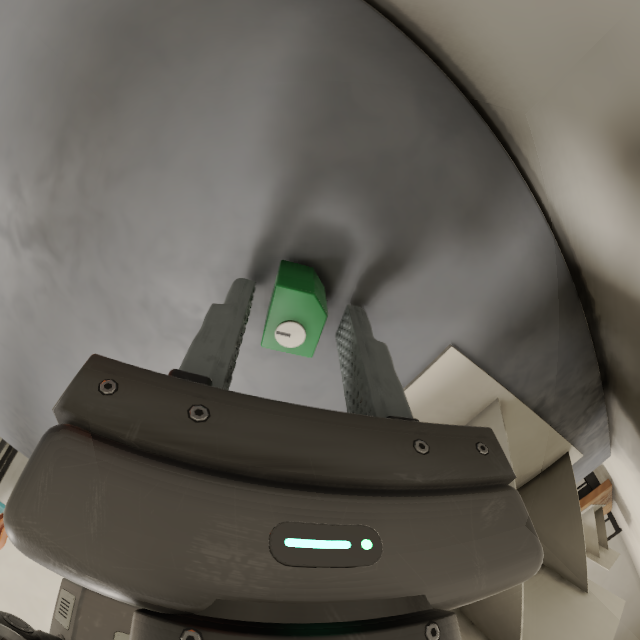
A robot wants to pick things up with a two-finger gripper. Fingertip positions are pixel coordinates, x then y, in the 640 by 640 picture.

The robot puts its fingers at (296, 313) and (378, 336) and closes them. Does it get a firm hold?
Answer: No

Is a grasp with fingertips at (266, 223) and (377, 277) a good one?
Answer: No

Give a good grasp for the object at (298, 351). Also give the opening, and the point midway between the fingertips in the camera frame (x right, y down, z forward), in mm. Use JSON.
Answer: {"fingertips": [[250, 288], [341, 310]], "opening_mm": 49, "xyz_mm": [-12, -10, 156]}

